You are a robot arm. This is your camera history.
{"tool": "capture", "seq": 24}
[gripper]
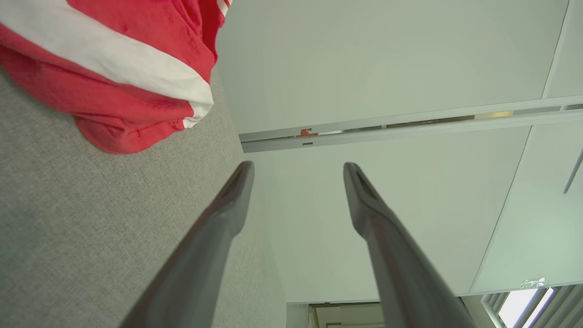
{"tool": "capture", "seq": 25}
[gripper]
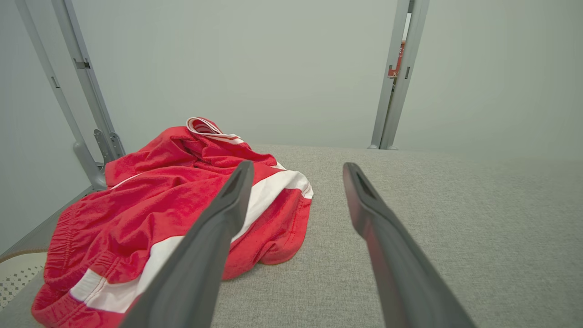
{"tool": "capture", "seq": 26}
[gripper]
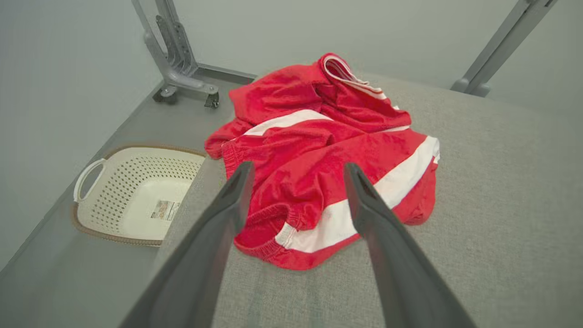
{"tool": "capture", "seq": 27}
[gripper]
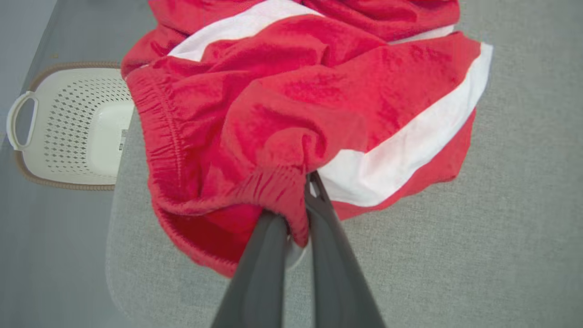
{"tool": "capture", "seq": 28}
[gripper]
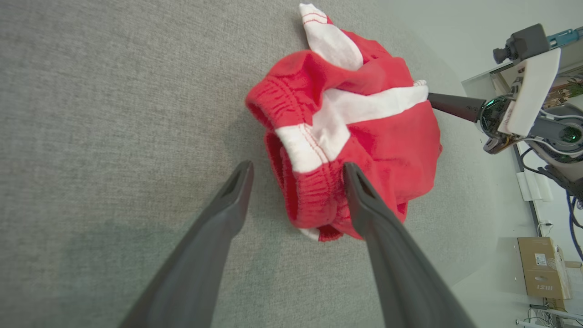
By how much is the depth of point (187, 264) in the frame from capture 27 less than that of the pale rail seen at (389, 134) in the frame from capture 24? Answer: 550 mm
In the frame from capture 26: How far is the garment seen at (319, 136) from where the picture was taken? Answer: 263 mm
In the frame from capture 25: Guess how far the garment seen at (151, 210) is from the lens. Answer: 228 mm
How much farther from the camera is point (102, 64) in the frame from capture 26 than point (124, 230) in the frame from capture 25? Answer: 385 mm
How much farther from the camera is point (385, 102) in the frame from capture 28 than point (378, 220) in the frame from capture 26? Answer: 86 mm
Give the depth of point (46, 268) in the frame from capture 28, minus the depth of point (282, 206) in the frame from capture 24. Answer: -826 mm
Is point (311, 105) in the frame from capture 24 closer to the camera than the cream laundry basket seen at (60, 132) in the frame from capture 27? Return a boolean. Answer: false
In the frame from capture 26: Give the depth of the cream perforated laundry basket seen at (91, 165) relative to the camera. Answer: 524 mm
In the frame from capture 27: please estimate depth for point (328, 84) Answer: 154 mm
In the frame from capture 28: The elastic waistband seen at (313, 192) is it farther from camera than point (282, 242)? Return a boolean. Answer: false
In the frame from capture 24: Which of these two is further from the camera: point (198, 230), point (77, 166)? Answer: point (77, 166)
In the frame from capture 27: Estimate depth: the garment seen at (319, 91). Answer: 153 mm
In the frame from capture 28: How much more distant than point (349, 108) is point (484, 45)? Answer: 704 mm
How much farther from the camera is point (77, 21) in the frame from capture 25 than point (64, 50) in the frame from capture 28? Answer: 566 mm
